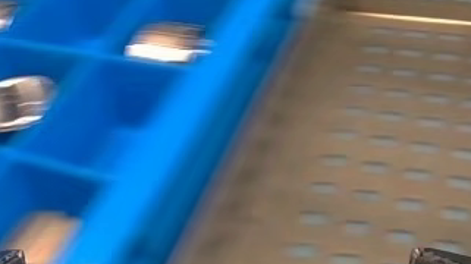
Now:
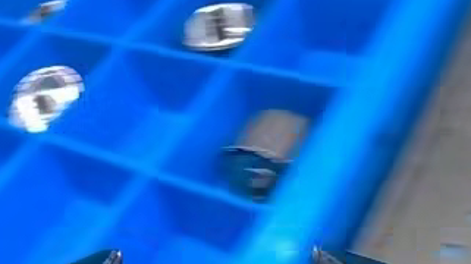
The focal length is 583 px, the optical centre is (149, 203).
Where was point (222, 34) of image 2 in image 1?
[17, 112]
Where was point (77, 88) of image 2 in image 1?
out of view
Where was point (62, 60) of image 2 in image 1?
out of view
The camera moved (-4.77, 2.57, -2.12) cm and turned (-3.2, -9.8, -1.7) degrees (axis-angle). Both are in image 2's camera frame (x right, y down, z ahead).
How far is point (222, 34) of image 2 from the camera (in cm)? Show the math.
Same point in image 1: (17, 112)
Lens distortion: small
Corrected for the turn = (17, 112) rotated by (3.2, 9.8, 1.7) degrees = (121, 78)
Disparity in x = 121 − 222 = -101 px
Pixels from centre = 121 − 149 = -28 px
Depth = (focal length × move right − pixels from centre × move ahead) ÷ disparity = (583 × (-4.77) − (-28) × (-2.12)) ÷ (-101) = (-2780.91 − 59.36) ÷ (-101) = -2840.27 ÷ (-101) = 28.1 cm
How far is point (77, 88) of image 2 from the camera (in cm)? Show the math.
Same point in image 1: out of view, so can't triangulate
Estimated depth ≈ 27.4 cm
